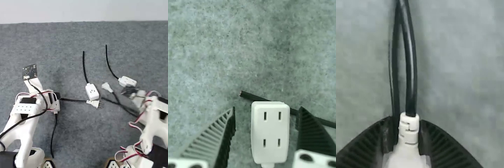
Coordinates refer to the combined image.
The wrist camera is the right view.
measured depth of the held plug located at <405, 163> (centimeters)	12.7
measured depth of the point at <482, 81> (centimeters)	13.1
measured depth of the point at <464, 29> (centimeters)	11.7
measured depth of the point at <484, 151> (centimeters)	15.0
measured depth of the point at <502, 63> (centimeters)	12.8
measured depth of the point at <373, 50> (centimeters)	11.6
